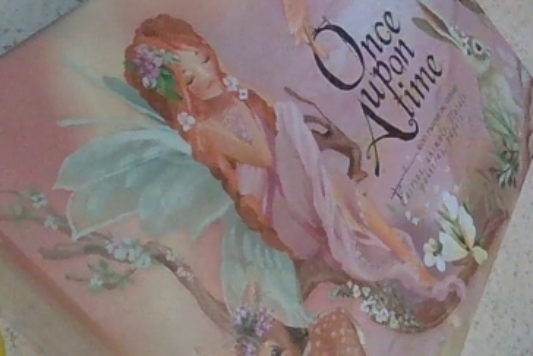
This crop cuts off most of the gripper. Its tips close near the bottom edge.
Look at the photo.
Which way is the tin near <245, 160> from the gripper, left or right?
That's left.
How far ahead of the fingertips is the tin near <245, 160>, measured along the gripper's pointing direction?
8.9 cm or so.
